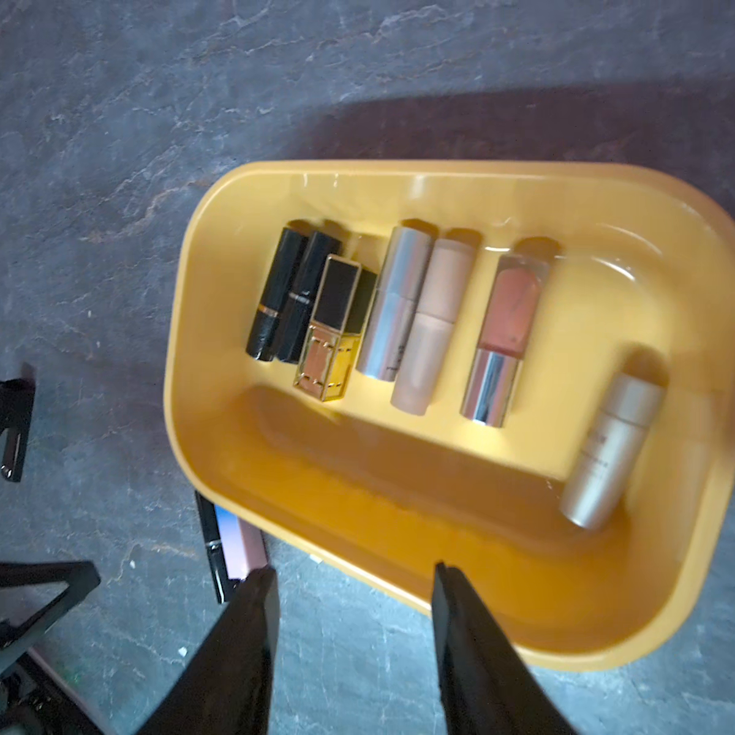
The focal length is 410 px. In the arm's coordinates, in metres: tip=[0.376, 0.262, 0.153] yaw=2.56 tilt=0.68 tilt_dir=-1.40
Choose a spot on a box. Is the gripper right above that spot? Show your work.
Box: at (375, 509)
Going straight down, the gripper lands at: (480, 467)
Offset right in the picture ≈ -0.052 m
Offset up in the picture ≈ -0.023 m
Picture right, in the arm's axes = (cos(yaw), sin(yaw)) = (cos(2.56), sin(2.56)) = (-0.836, 0.549)
Picture up, in the arm's axes = (-sin(yaw), cos(yaw)) = (-0.549, -0.836)
Move = offset right × picture right + offset up × picture up = -0.052 × (-0.836, 0.549) + (-0.023) × (-0.549, -0.836) = (0.056, -0.009) m
New position = tip + move = (0.376, 0.262) + (0.056, -0.009) = (0.432, 0.253) m
Distance to move = √(0.056² + (-0.009)²) = 0.057 m
Lined up (within 0.02 m)? 0.057 ≥ 0.02, so no
